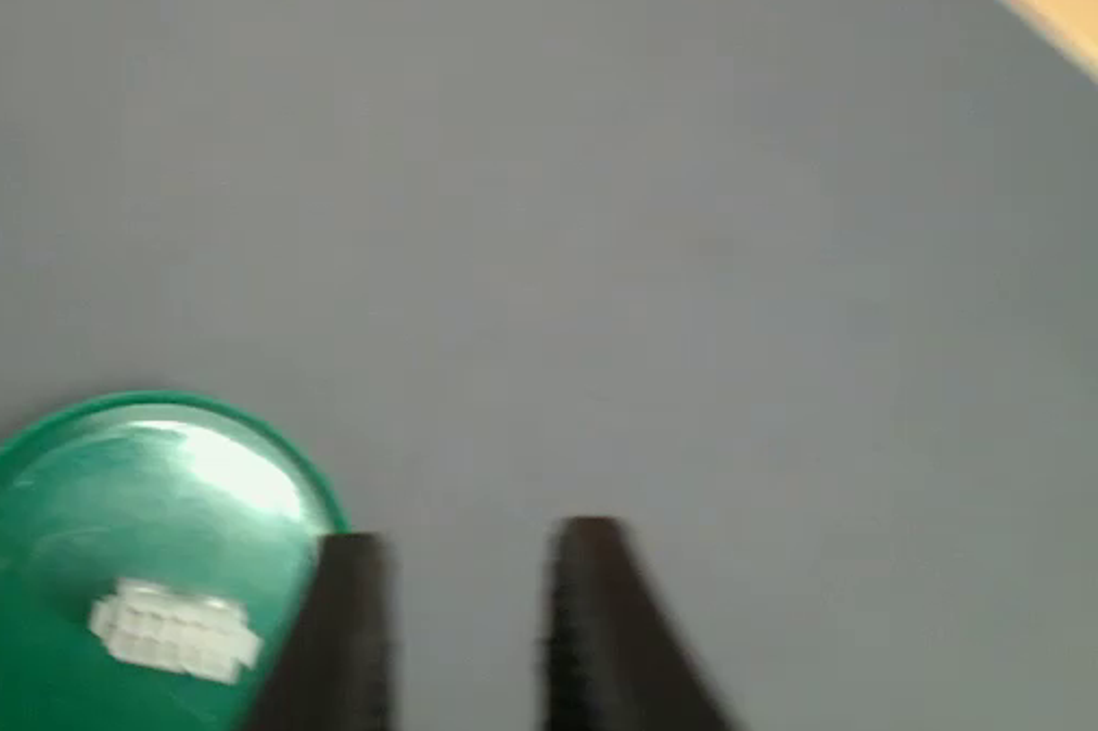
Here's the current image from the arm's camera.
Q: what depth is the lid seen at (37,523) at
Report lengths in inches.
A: 10.0 inches
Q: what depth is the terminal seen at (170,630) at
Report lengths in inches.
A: 9.5 inches
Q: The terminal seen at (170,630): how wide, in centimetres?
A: 1.4 centimetres
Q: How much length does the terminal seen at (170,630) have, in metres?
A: 0.033 metres
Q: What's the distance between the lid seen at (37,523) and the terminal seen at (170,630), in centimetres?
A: 3.5 centimetres
